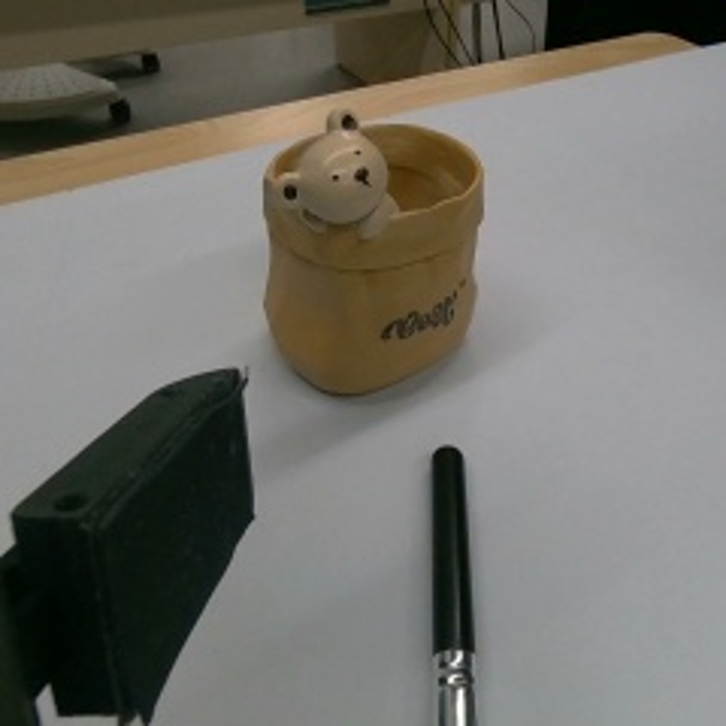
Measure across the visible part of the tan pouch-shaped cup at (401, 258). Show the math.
True size ≈ 7.4 cm
Endpoints: (270, 258), (473, 258)
Apparent size = 473 - 270 = 203 px
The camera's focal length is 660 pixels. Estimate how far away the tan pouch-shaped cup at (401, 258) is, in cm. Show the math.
Depth = focal length · true size / apparent size = 660 · 7.4 / 203 = 24.1 cm
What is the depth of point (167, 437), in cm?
7.5
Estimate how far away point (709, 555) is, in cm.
21.8
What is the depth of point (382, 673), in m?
0.184
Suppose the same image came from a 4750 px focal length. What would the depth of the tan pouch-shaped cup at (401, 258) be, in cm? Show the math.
Depth = focal length · true size / apparent size = 4750 · 7.4 / 203 = 173.2 cm
